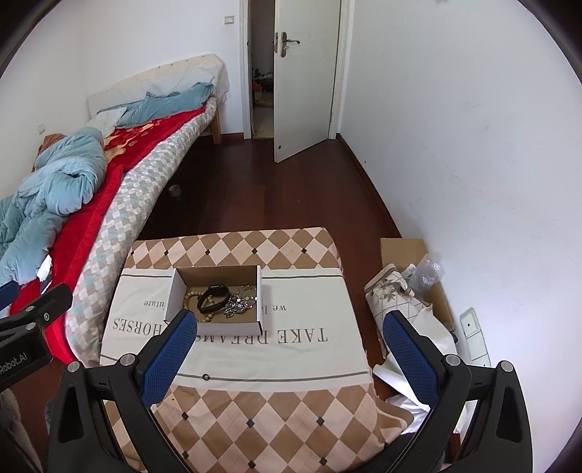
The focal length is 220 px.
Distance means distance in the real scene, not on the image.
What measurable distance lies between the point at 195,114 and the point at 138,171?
2.587ft

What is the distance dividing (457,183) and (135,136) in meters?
1.832

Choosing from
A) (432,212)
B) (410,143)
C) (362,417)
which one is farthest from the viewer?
(410,143)

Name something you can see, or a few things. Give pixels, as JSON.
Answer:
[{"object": "bead bracelet", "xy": [189, 299]}, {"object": "black band", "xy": [215, 297]}]

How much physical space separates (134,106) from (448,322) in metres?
2.714

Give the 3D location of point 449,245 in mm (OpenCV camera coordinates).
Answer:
(638, -8, 731)

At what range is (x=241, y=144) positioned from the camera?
2.022 m

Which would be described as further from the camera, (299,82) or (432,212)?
(299,82)

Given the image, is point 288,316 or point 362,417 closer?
point 362,417

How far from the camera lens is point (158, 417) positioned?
10.87 inches

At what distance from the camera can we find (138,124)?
1.320 metres

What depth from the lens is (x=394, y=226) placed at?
1205 millimetres

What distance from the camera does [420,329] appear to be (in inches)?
26.02

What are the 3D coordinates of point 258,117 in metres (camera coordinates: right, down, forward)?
(-0.417, -1.751, 2.643)

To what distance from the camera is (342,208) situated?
1400 millimetres

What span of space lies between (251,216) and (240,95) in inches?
52.78

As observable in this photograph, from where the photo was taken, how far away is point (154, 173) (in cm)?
81.5

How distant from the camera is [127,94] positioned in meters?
1.365
